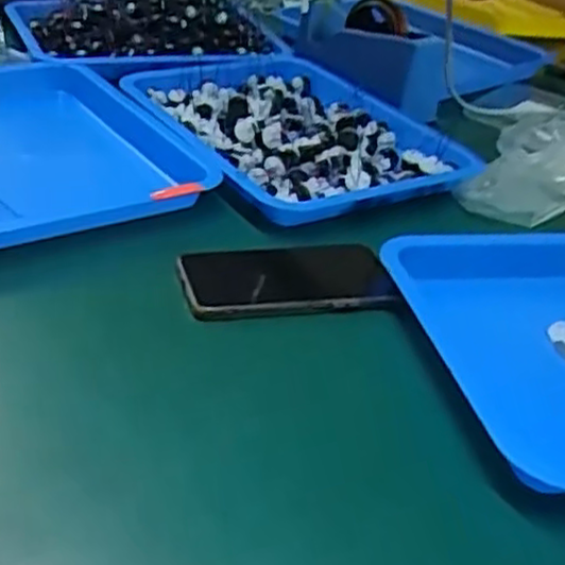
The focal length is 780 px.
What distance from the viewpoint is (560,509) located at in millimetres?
473

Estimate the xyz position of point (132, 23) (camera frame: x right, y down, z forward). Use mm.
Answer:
(-183, -313, 938)

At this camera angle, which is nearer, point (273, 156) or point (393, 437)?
point (393, 437)

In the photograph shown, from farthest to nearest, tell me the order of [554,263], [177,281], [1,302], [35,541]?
1. [554,263]
2. [177,281]
3. [1,302]
4. [35,541]

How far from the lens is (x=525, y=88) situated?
1.081 metres

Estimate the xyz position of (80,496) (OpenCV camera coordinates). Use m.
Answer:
(-0.111, 0.117, 0.414)

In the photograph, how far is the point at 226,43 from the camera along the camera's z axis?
0.971m

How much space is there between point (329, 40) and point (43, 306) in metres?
0.533

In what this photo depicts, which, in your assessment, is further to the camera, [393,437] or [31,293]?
[31,293]

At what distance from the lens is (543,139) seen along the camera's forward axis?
2.472ft

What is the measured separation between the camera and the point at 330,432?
1.629ft

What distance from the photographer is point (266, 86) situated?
0.907 metres

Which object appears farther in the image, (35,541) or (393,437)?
(393,437)

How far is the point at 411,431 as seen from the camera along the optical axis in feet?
1.647

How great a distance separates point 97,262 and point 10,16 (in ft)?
1.896

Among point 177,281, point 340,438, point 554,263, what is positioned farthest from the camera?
point 554,263

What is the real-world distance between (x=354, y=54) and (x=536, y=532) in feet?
2.012

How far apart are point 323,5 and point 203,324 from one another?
0.608 metres

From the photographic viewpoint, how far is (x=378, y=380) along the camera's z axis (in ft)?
1.764

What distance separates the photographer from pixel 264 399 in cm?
50.6

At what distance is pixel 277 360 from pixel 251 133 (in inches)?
12.42

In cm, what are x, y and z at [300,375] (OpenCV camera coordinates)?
(1.1, 6.3, 53.2)

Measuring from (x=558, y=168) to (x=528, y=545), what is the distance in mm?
395
